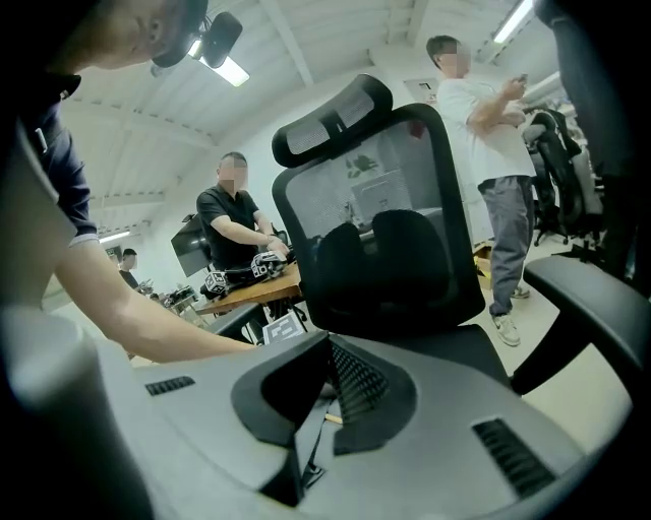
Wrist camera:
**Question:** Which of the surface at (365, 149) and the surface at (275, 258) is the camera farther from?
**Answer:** the surface at (275, 258)

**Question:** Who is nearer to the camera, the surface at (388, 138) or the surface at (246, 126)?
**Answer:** the surface at (388, 138)

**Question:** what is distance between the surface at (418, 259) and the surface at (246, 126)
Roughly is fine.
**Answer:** 253 cm

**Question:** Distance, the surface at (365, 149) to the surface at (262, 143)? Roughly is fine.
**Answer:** 196 cm

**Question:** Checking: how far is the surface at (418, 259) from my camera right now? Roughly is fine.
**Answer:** 31 cm

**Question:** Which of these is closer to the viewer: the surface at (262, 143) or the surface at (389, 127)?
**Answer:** the surface at (389, 127)

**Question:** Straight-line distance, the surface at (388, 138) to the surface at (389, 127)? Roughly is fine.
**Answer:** 3 cm

